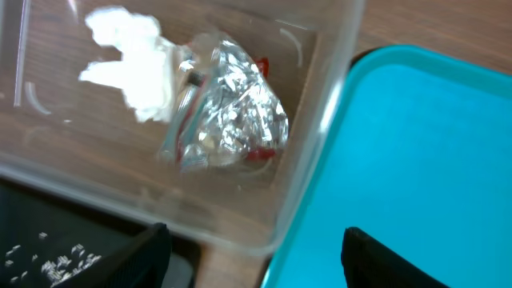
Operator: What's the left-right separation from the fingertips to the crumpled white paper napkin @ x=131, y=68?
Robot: 0.106 m to the left.
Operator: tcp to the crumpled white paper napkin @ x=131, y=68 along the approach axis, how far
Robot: 0.154 m.
